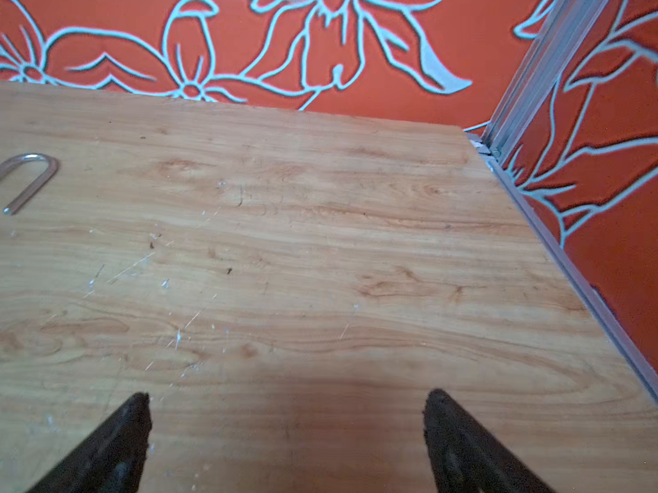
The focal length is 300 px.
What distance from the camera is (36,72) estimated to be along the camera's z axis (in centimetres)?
37.8

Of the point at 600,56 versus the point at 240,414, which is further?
the point at 600,56

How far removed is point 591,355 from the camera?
24.5cm

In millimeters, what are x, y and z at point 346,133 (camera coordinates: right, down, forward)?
(20, -140, 401)

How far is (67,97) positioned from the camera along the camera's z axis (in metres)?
0.35

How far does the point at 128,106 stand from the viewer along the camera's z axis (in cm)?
35.8

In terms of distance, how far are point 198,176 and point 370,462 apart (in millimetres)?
266

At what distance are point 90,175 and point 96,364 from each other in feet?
0.63

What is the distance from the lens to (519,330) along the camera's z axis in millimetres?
246

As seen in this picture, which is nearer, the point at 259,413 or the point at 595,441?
the point at 259,413

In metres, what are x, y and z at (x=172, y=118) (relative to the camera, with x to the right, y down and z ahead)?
(-0.202, -0.154, 0.358)

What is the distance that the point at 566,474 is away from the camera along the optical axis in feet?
0.62

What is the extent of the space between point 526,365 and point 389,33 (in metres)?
0.38

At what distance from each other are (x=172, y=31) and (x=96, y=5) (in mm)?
97

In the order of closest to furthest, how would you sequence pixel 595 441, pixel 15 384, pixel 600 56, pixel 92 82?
pixel 15 384 → pixel 595 441 → pixel 600 56 → pixel 92 82

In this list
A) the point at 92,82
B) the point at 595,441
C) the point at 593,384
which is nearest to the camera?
the point at 595,441

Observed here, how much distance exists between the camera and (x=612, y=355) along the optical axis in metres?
0.25

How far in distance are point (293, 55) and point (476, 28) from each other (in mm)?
233

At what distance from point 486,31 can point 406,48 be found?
9.7 cm

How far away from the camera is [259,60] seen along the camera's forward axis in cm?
39.8

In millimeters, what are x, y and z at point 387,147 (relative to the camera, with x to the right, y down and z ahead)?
(72, -119, 394)

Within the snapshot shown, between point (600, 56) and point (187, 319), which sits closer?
point (187, 319)

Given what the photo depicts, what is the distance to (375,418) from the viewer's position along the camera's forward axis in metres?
0.18
